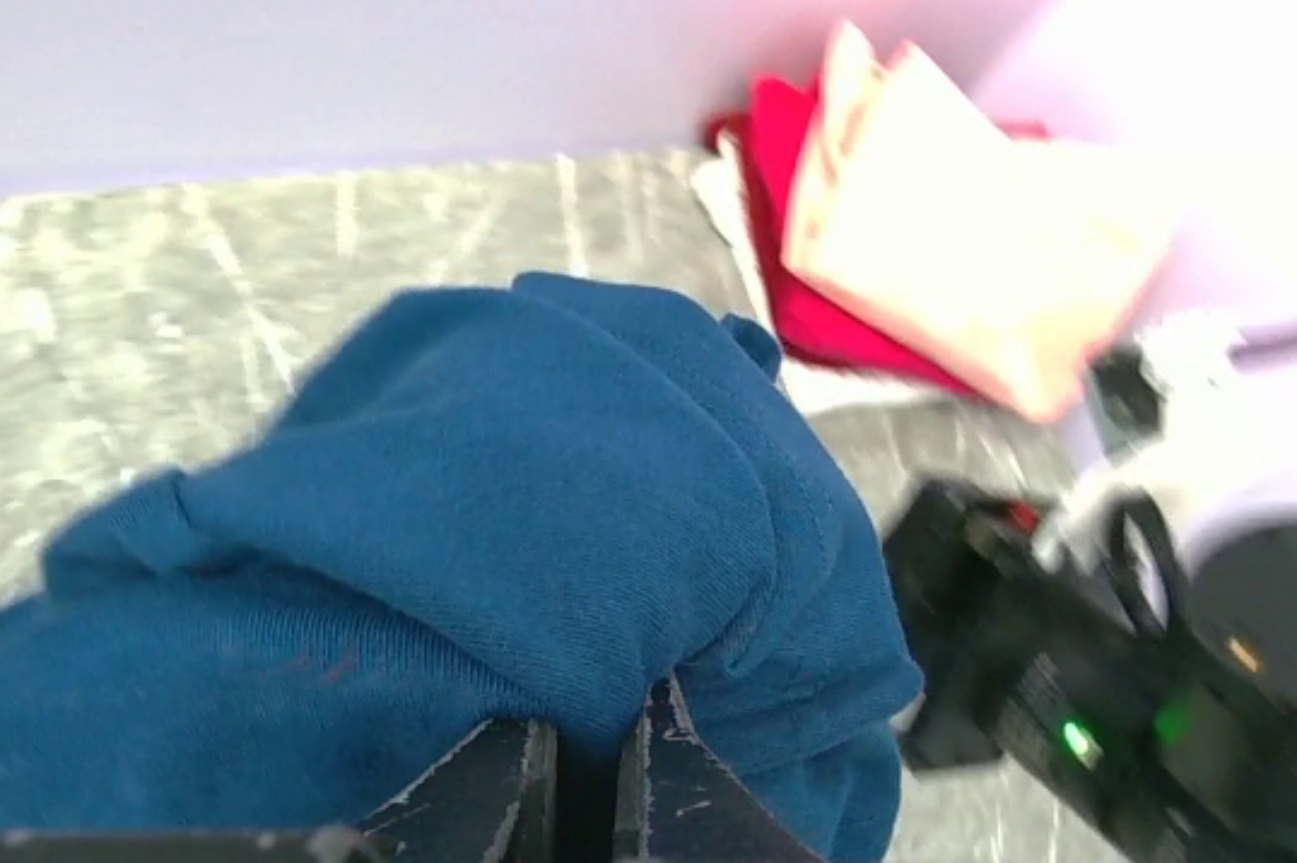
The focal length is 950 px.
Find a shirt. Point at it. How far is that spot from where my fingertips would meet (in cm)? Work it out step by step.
Where the fingertips would meet: pixel (609, 675), depth ≈ 14.9 cm
Shirt: pixel (485, 533), depth ≈ 11.7 cm
Forward = object depth - fingertip depth = 11.7 - 14.9 = -3.2 cm
Right of the fingertips ≈ -1.4 cm
Down from the fingertips ≈ -2.1 cm
Distance = √(forward² + right² + down²) = √((-3.2)² + (-1.4)² + (-2.1)²) = 4.1 cm
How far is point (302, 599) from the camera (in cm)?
12.0
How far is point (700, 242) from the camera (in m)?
0.666
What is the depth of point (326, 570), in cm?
11.6
